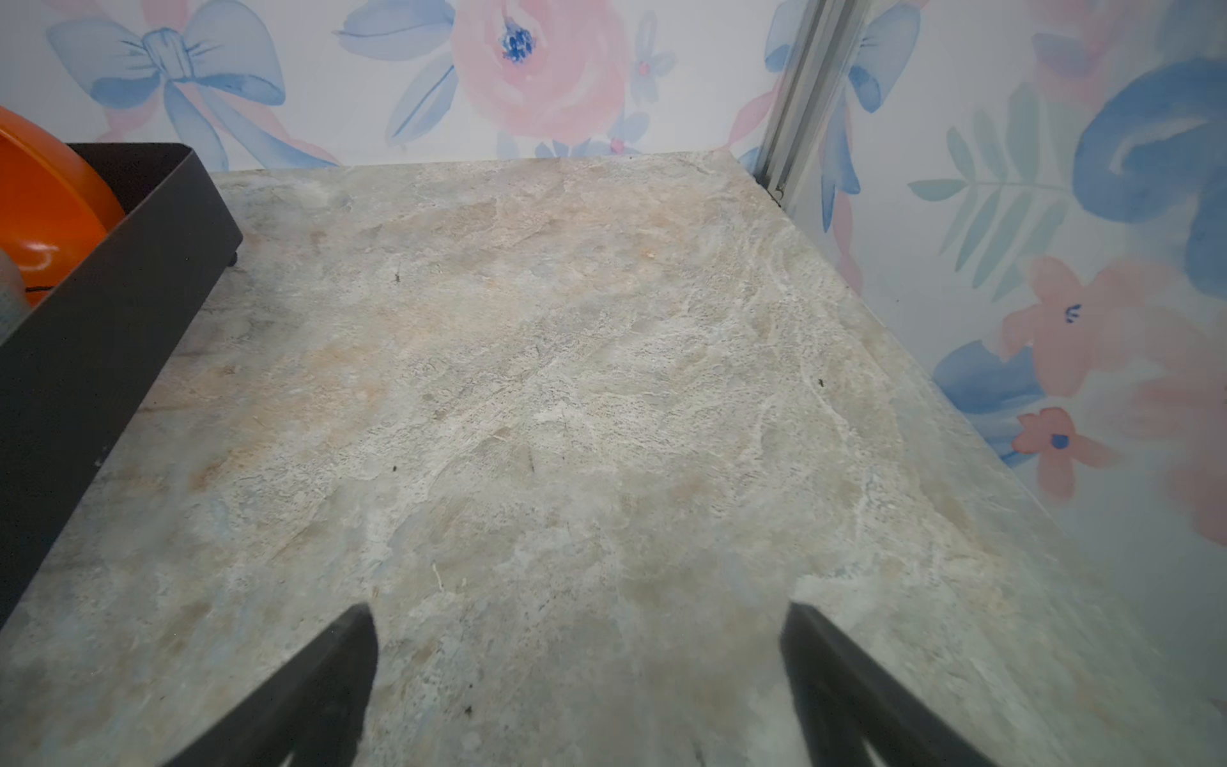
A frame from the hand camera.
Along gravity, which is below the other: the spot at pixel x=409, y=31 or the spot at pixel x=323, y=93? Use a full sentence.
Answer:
The one that's lower is the spot at pixel x=323, y=93.
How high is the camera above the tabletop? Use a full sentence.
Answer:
The lens's height over the tabletop is 181mm.
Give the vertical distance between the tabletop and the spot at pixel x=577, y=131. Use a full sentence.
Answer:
Measured up from the tabletop, the spot at pixel x=577, y=131 is at 20mm.
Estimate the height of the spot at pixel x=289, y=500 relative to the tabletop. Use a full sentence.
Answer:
The spot at pixel x=289, y=500 is 0mm above the tabletop.
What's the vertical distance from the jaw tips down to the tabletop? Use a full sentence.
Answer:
The fingertips are 77mm off the tabletop.
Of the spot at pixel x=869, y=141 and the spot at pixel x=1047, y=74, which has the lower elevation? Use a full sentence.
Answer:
Of the spot at pixel x=869, y=141 and the spot at pixel x=1047, y=74, the spot at pixel x=869, y=141 is lower.
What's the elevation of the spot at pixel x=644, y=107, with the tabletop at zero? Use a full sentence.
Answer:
Relative to the tabletop, the height of the spot at pixel x=644, y=107 is 37mm.
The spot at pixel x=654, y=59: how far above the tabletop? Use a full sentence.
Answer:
Measured up from the tabletop, the spot at pixel x=654, y=59 is at 71mm.
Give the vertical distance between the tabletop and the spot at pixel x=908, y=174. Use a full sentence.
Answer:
Measured up from the tabletop, the spot at pixel x=908, y=174 is at 43mm.
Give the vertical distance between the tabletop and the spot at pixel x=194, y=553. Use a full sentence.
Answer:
Relative to the tabletop, the height of the spot at pixel x=194, y=553 is 0mm.
